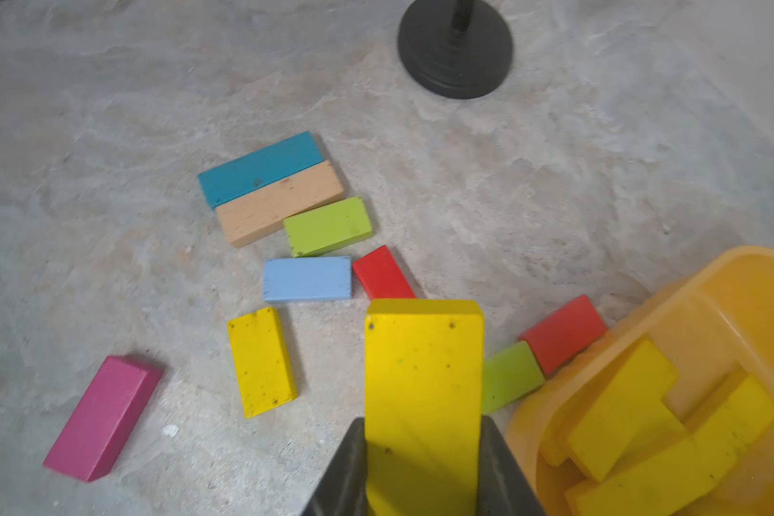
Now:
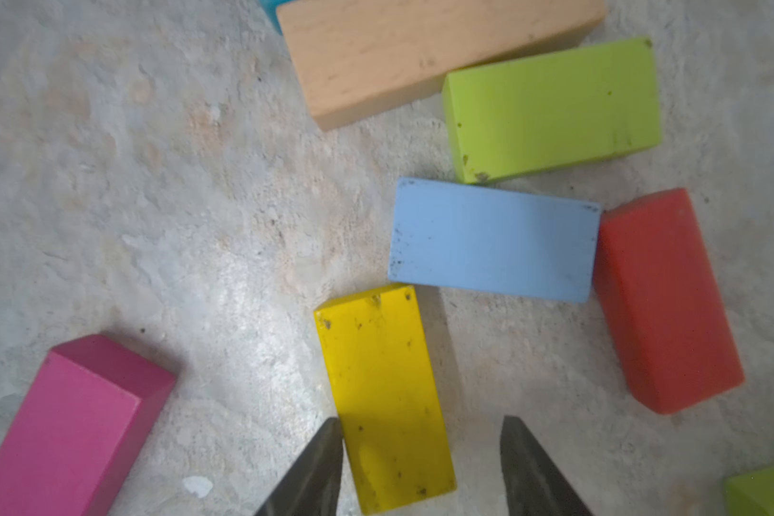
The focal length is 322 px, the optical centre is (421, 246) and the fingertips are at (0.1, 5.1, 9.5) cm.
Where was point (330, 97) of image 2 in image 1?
[236, 234]
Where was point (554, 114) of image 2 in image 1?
[326, 226]
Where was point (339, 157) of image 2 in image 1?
[244, 258]
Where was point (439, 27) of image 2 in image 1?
[278, 204]
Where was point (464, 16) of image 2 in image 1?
[287, 199]
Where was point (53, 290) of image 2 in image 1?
[104, 338]
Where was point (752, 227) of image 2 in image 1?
[433, 257]
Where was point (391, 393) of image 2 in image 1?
[260, 355]
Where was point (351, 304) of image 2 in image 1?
[243, 317]
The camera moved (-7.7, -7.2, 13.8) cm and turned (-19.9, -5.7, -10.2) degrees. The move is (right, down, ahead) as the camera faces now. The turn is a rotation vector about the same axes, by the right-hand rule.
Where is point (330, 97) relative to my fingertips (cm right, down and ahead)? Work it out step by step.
In image 1: (236, 234)
Lens distortion: small
With the camera's turn undone = (236, 234) rotated by (19.9, 5.7, 10.2) degrees = (277, 87)
Parallax in x = 277 - 330 = -53 px
Pixels from centre = 277 - 421 = -144 px
Depth = (focal length · move right - pixels from centre · move ahead) / parallax = (322 · (-7.7) - (-144) · 13.8) / (-53) = (-2479.4 - (-1987.2)) / (-53) = -492.2 / (-53) = 9.3 cm
Right of the camera ≈ -2.6 cm
Down from the camera ≈ -4.0 cm
From the fingertips = (right, down, depth) - fingertips = (-2.6, -4.0, 9.3) - (0.1, 5.1, 9.5) = (-2.7, -9.1, -0.2) cm
Would the fingertips close on that exact spot? no
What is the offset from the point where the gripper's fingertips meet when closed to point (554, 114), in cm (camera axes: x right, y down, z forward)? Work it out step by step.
In image 1: (326, 226)
Lens distortion: small
With the camera's turn undone = (326, 226) rotated by (19.9, 5.7, 10.2) degrees = (369, 93)
Parallax in x = 369 - 554 = -185 px
Pixels from centre = 369 - 421 = -52 px
Depth = (focal length · move right - pixels from centre · move ahead) / parallax = (322 · (-7.7) - (-52) · 13.8) / (-185) = (-2479.4 - (-717.6)) / (-185) = -1761.8 / (-185) = 9.5 cm
Right of the camera ≈ 4.0 cm
Down from the camera ≈ -3.7 cm
From the fingertips = (right, down, depth) - fingertips = (4.0, -3.7, 9.5) - (0.1, 5.1, 9.5) = (3.9, -8.8, 0.0) cm
Would the fingertips close on that exact spot? no
